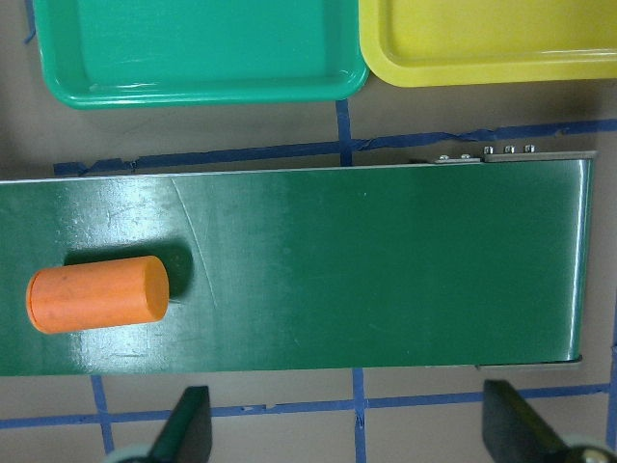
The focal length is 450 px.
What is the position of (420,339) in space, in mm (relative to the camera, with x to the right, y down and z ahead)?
(82, 80, 333)

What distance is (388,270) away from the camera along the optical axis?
0.323 metres

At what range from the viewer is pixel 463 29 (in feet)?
1.152

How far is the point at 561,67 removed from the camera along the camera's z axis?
32.9 centimetres

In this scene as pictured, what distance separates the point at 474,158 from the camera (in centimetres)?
30.7

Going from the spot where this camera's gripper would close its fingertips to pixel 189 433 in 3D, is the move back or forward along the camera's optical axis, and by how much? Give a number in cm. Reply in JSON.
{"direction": "back", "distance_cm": 3.9}

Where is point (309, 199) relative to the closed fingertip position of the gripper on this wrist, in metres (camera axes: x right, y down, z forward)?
(-0.012, -0.080, 0.154)

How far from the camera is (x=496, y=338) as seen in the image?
13.07 inches

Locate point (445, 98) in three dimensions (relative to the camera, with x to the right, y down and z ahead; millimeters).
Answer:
(110, -108, 365)

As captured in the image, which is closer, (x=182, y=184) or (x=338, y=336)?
(x=182, y=184)

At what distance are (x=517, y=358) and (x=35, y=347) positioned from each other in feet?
1.200

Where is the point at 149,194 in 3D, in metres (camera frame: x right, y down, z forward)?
(-0.113, -0.026, 0.316)

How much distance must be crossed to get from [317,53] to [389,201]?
138 mm

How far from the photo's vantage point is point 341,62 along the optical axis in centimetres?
35.4

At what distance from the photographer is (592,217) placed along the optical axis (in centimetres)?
38.3

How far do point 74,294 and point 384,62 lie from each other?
27.3cm

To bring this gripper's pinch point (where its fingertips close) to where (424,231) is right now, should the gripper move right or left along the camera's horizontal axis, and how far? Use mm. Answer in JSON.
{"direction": "right", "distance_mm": 69}

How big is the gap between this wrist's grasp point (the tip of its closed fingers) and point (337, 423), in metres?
0.296

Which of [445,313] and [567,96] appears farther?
[567,96]

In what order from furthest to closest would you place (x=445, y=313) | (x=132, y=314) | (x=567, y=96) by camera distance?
(x=567, y=96) → (x=445, y=313) → (x=132, y=314)

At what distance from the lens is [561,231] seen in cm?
31.5

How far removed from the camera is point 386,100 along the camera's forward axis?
0.366 m

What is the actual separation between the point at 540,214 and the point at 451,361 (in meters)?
0.124

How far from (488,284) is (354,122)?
0.165 m

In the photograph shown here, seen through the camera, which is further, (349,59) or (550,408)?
(550,408)

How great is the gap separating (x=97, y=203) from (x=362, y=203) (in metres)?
0.188

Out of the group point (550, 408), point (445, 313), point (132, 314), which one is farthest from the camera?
point (550, 408)
